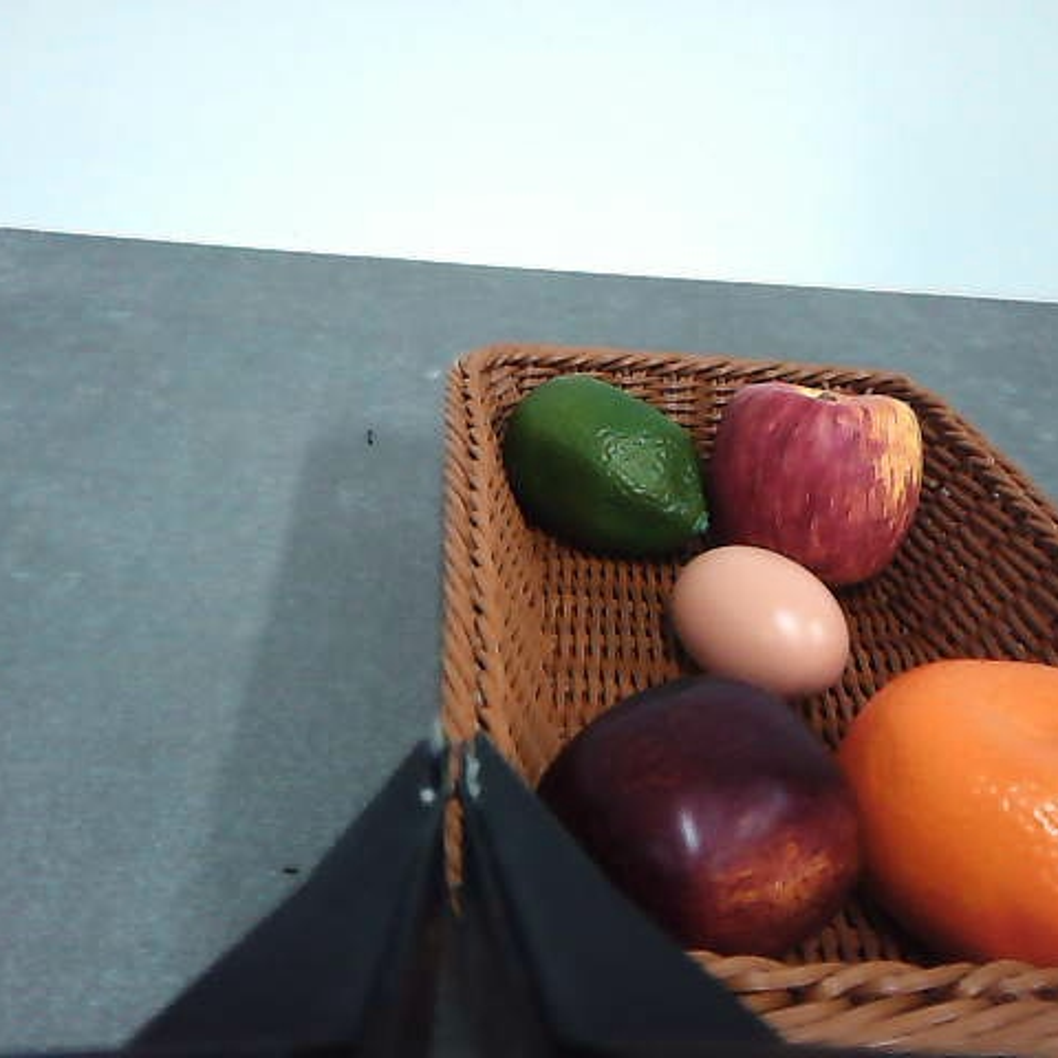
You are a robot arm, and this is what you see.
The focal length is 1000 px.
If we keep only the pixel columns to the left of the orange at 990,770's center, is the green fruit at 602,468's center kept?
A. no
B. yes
B
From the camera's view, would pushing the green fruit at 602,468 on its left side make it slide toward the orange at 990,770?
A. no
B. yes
B
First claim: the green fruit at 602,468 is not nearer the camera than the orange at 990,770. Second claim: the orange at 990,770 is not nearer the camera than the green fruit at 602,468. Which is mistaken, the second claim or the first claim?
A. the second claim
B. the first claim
A
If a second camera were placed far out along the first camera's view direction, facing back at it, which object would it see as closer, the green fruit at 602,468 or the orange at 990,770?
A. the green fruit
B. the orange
A
